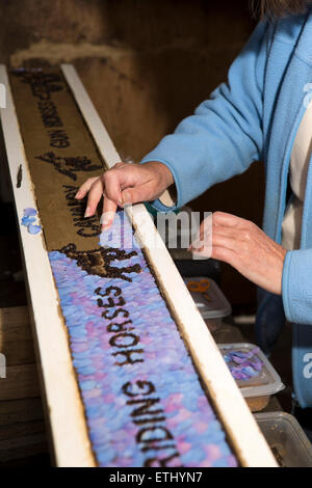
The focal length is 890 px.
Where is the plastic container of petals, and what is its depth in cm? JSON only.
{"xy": [252, 373], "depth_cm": 152.1}
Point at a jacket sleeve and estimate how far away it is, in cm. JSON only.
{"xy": [218, 128], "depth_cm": 173.2}
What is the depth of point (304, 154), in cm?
158.5
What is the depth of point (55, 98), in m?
2.007
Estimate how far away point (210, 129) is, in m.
1.725
